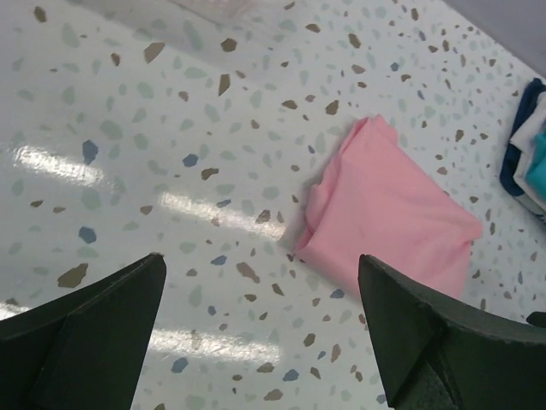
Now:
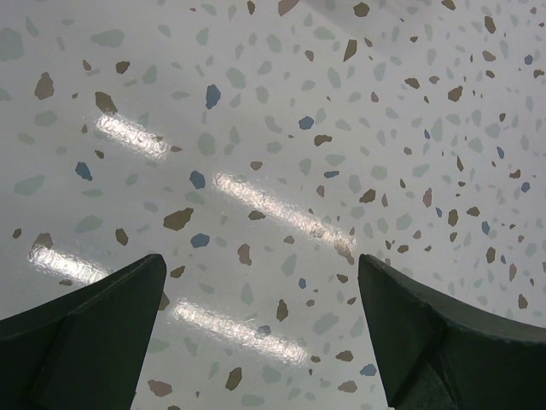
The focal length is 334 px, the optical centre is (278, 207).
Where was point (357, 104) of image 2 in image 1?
[238, 134]
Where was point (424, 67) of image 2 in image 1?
[299, 88]
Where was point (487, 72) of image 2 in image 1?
[359, 83]
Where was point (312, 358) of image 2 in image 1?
[235, 377]
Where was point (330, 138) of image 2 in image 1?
[217, 170]
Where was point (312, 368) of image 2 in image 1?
[235, 386]
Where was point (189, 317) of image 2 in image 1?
hidden
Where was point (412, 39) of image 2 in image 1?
[283, 65]
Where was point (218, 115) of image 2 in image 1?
[99, 169]
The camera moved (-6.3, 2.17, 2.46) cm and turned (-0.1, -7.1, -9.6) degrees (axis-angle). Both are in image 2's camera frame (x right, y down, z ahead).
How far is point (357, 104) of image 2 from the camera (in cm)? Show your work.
In image 1: (238, 134)
Lens distortion: small
With the camera's turn undone = (238, 134) rotated by (0.1, 7.1, 9.6) degrees = (292, 132)
Disparity in x = 292 − 357 = -65 px
Pixels from centre = 292 − 278 = 14 px
Depth = (focal length × move right − pixels from centre × move ahead) / disparity = (334 × (-6.3) − 14 × 2.46) / (-65) = (-2104.2 − 34.44) / (-65) = -2138.64 / (-65) = 32.9 cm
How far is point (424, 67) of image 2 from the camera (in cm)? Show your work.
In image 1: (299, 88)
Lens distortion: small
With the camera's turn undone = (299, 88) rotated by (0.1, 7.1, 9.6) degrees = (361, 94)
Disparity in x = 361 − 424 = -63 px
Pixels from centre = 361 − 278 = 83 px
Depth = (focal length × move right − pixels from centre × move ahead) / disparity = (334 × (-6.3) − 83 × 2.46) / (-63) = (-2104.2 − 204.18) / (-63) = -2308.38 / (-63) = 36.6 cm
